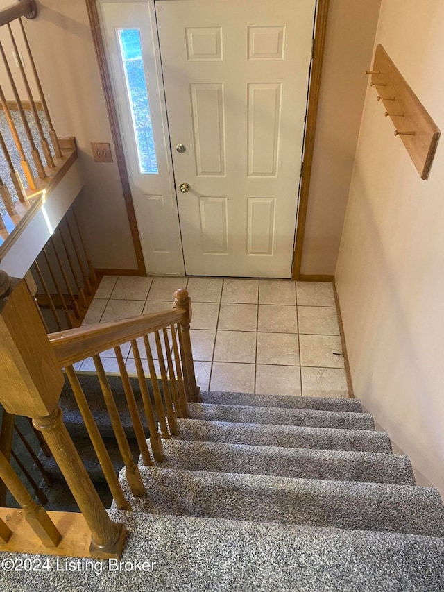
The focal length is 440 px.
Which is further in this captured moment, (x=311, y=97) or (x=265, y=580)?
(x=311, y=97)

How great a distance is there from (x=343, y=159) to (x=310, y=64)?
66cm

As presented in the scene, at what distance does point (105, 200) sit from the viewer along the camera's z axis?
335cm

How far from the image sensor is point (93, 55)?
8.95ft

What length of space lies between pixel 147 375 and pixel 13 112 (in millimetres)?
2118

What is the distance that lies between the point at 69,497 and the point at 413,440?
2.15 meters

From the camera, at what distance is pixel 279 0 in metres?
2.48

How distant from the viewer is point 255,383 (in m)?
2.93

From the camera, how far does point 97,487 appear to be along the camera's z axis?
2.80 m

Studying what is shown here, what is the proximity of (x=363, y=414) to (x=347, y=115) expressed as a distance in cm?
189

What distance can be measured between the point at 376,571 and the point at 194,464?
2.55 ft

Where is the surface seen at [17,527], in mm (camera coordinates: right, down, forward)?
(-522, 590, 1116)

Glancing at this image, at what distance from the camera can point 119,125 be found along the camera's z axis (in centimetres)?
299

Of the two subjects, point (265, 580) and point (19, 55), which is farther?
point (19, 55)

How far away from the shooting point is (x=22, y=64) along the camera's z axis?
2684 mm

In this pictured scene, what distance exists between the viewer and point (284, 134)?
9.70ft

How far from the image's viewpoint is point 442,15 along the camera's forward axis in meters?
1.51

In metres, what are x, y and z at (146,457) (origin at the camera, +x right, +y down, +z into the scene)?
(-0.26, 0.56, 1.51)

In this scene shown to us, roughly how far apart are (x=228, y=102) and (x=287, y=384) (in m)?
1.89

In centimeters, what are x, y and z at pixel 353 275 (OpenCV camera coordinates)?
(87, -13, 288)

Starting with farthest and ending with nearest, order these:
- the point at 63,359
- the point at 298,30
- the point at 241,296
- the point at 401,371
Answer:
the point at 241,296, the point at 298,30, the point at 401,371, the point at 63,359

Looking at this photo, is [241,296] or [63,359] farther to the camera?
[241,296]

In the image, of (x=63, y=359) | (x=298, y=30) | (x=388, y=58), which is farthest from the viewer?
(x=298, y=30)
